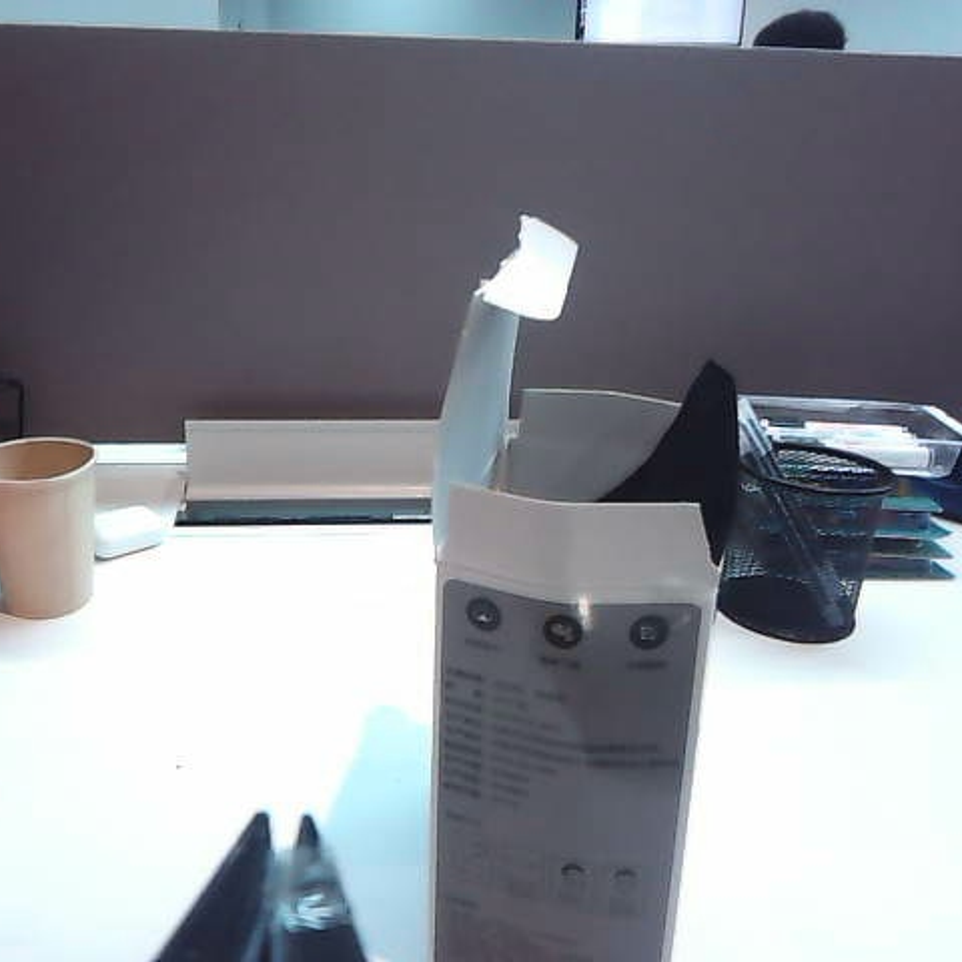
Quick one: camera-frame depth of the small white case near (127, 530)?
approx. 64.2 centimetres
